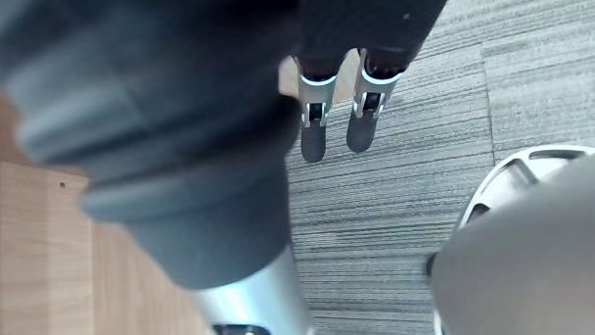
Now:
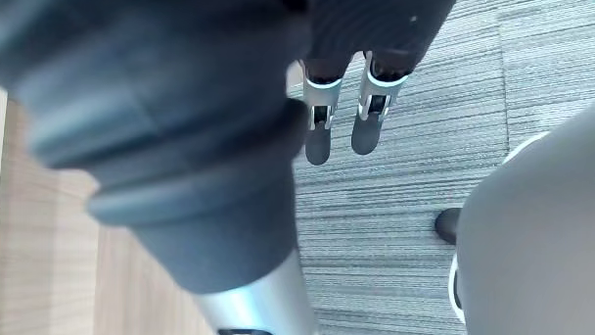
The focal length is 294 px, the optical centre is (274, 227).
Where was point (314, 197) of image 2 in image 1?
[304, 238]
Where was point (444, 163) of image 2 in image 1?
[432, 205]
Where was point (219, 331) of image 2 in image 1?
on the gripper
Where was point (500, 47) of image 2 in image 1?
[485, 85]
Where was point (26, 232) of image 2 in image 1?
[21, 289]
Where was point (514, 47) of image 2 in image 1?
[500, 85]
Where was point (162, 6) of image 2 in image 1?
on the gripper
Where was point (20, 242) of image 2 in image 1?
[15, 300]
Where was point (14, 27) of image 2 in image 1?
on the gripper
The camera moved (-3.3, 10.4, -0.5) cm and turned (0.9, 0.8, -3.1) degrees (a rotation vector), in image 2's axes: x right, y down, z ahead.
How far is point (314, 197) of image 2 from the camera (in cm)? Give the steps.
In image 1: (304, 238)
Lens distortion: small
Corrected for the turn = (304, 238) rotated by (-0.9, -0.8, 3.1) degrees = (299, 244)
Parallax in y = 244 − 197 = 47 px
Pixels from centre = 244 − 227 = 17 px
Depth = (focal length × move down − pixels from centre × move ahead) / parallax = (294 × 10.4 − 17 × (-0.5)) / 47 = (3057.6 − (-8.5)) / 47 = 3066.1 / 47 = 65.2 cm
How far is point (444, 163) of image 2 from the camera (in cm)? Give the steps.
In image 1: (432, 205)
Lens distortion: small
Corrected for the turn = (432, 205) rotated by (-0.9, -0.8, 3.1) degrees = (427, 218)
Parallax in y = 218 − 163 = 55 px
Pixels from centre = 218 − 227 = -9 px
Depth = (focal length × move down − pixels from centre × move ahead) / parallax = (294 × 10.4 − (-9) × (-0.5)) / 55 = (3057.6 − 4.5) / 55 = 3053.1 / 55 = 55.5 cm
